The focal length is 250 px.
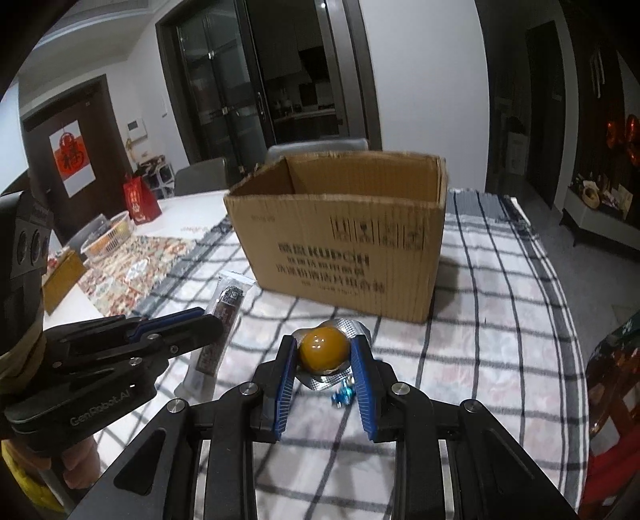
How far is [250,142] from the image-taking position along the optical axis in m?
1.57

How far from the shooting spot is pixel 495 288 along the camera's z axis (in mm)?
278

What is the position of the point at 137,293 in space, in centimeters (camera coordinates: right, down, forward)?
(-39.9, 3.7, 41.9)

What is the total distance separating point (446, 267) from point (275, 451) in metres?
0.32

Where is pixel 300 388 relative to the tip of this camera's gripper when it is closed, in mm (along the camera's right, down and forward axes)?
(-25, 79, 104)

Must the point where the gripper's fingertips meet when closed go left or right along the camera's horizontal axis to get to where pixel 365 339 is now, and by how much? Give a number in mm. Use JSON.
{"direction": "right", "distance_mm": 19}

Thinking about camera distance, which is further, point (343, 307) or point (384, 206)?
point (343, 307)

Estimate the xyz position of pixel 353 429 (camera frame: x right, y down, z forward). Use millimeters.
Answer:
(28, 140, 193)

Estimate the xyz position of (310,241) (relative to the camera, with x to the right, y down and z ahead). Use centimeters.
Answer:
(-1.3, -3.4, 24.4)

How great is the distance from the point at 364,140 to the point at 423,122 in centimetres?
70.0

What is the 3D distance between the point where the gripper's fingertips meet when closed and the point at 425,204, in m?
0.12

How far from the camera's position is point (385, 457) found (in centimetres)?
16.6

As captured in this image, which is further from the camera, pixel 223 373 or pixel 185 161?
pixel 185 161

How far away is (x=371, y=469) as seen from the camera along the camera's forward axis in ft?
0.53

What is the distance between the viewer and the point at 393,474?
0.15 meters

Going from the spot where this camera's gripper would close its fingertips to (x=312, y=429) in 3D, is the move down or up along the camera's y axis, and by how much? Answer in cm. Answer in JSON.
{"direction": "down", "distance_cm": 10.7}

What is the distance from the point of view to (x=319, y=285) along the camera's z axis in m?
0.29

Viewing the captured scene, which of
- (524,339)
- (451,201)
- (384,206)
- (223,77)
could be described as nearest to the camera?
(384,206)

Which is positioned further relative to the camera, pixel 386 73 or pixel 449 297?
pixel 386 73

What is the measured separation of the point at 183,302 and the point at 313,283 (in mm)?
239

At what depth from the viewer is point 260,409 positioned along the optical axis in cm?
7.2

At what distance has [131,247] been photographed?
0.63 m

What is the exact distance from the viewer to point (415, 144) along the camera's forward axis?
1.12 meters

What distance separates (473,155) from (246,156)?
61.15 inches

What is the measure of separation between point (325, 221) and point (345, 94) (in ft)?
4.85

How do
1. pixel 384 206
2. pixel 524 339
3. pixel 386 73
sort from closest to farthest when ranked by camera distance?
pixel 384 206 < pixel 524 339 < pixel 386 73

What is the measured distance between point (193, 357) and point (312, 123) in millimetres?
3558
